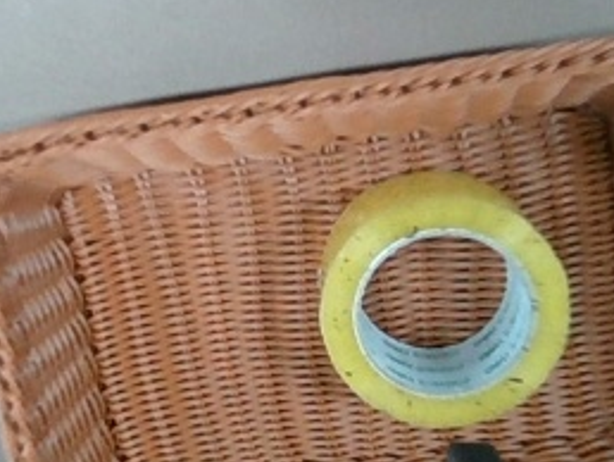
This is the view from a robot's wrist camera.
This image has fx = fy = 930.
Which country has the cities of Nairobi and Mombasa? Nairobi and Mombasa are both in Kenya.
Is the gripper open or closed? I can't tell, because only a small dark shape that may be part of the gripper shows at the bottom edge.
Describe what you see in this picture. A roll of yellowish tape with a pale printed core lies in a brown woven basket on a grey surface.
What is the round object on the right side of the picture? It is a roll of yellowish tape.
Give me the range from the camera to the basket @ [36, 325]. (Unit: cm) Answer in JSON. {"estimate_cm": 45.0}
